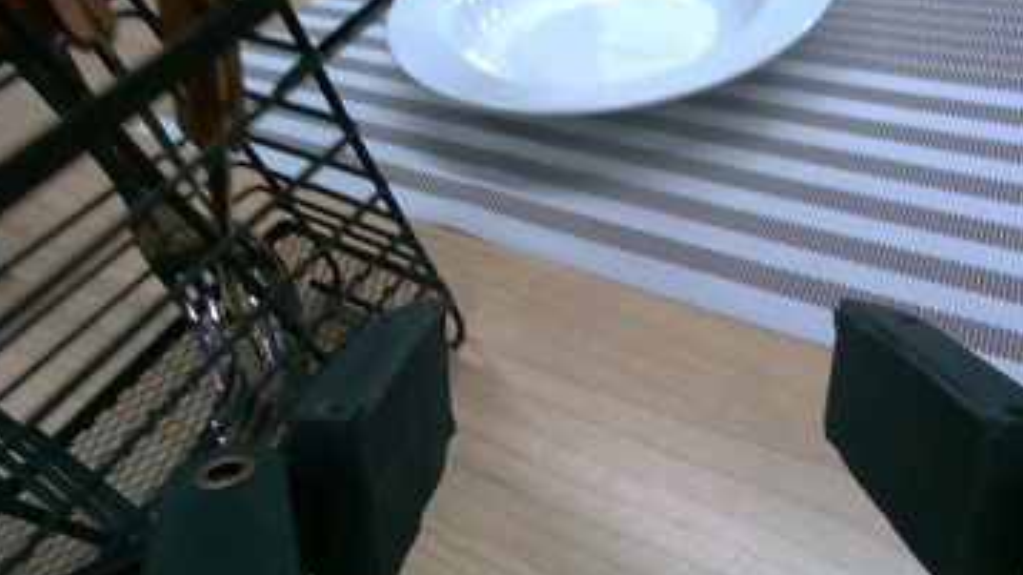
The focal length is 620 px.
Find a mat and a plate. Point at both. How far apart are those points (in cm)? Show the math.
Mat: pixel (950, 147), depth ≈ 24.2 cm
Plate: pixel (610, 30), depth ≈ 31.9 cm
Offset across the image ≈ 15.3 cm
Depth offset = 31.9 - 24.2 = 7.7 cm
Straight-line distance = √(offset across the image² + depth offset²) = √(15.3² + 7.7²) = 17.1 cm
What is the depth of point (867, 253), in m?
0.217
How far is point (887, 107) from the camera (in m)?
0.262
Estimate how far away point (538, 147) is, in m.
0.279
